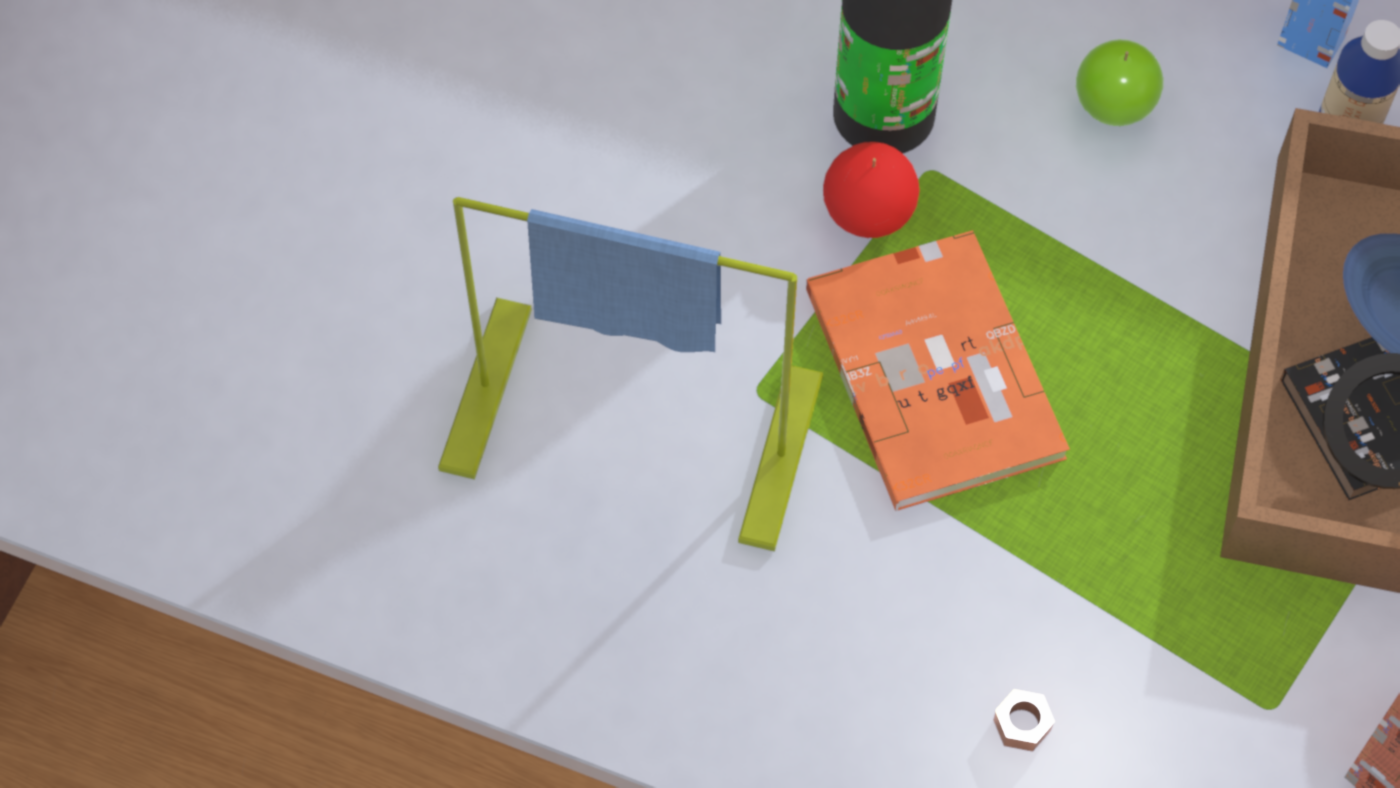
1. Looking at this photo, what's the depth of the spot at pixel (44, 642)?
9.2 feet
2. From the viewpoint of this shot, is the bottle at (1366, 75) under 20 feet away? Write 1 for yes and 0 for no.
1
3. Compute the depth of the spot at pixel (1075, 13) in camera coordinates.
7.5 feet
4. The book at (936, 370) is how far from the camera?
6.9 feet
